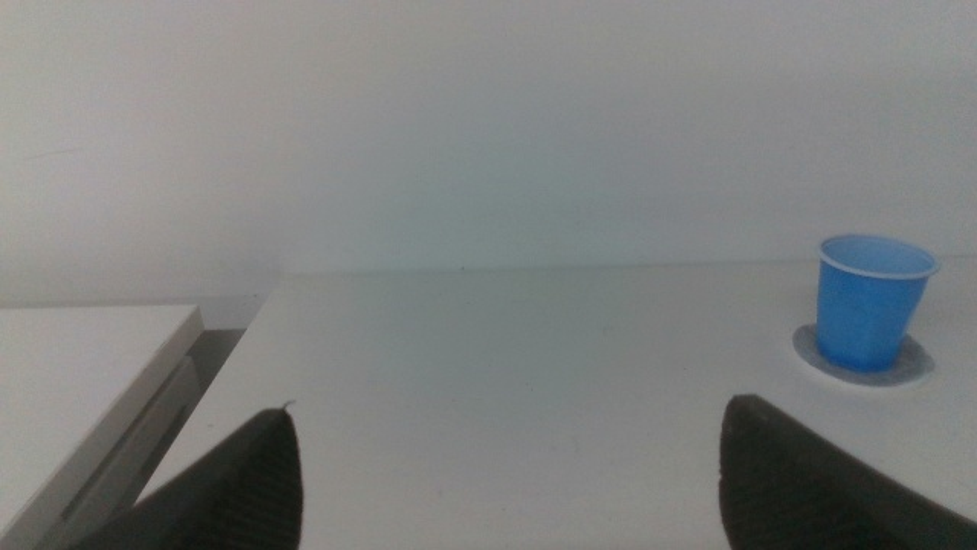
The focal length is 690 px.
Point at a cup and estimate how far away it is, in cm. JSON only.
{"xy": [872, 300], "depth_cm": 44.2}
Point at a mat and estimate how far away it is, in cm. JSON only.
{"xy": [913, 364], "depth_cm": 47.2}
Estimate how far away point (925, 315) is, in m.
0.541
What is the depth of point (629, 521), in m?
0.356
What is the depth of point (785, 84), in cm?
57.9
